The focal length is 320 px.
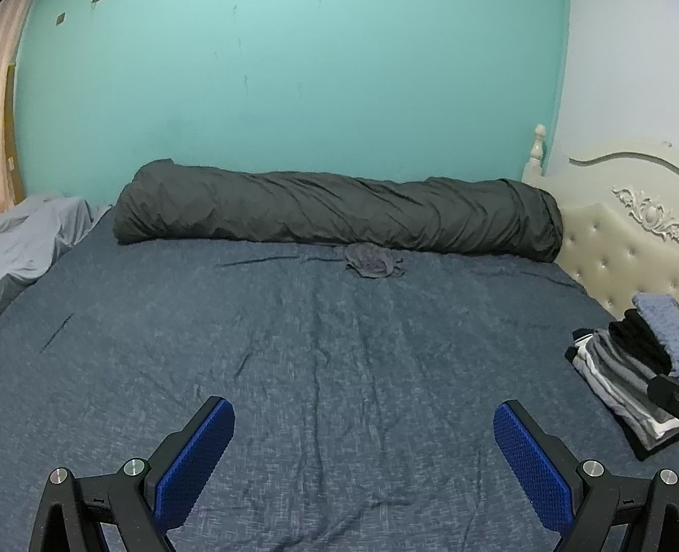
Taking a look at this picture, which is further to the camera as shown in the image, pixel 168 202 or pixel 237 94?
pixel 237 94

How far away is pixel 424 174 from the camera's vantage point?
129.4cm

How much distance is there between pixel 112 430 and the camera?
1.286 feet

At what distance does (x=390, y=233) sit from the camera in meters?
1.08

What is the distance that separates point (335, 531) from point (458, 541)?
0.18 metres

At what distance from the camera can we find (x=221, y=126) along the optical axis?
114.4 cm

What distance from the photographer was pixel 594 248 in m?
0.87

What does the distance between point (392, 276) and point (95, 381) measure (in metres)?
0.84

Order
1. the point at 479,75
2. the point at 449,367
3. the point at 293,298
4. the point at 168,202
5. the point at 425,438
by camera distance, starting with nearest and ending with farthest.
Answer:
the point at 425,438 < the point at 449,367 < the point at 293,298 < the point at 168,202 < the point at 479,75

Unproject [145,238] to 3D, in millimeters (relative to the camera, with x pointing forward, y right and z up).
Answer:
(986, -702, 151)

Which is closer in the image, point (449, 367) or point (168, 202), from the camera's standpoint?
point (449, 367)

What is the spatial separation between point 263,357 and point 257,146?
3.057ft

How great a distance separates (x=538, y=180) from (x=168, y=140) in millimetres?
1655

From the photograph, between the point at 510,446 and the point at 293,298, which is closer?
the point at 510,446

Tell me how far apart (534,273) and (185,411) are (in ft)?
3.81

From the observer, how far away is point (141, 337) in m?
0.61

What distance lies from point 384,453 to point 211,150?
1258 mm

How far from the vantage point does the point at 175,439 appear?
77 mm

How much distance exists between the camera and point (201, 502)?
0.34 metres

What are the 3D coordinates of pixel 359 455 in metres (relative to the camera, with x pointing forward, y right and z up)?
(0.439, 0.028, -0.281)

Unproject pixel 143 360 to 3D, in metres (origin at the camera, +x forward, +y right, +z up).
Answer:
(0.550, -0.412, -0.163)

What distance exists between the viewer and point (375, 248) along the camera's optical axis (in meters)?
1.08

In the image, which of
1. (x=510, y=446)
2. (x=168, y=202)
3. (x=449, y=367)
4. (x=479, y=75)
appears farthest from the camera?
(x=479, y=75)
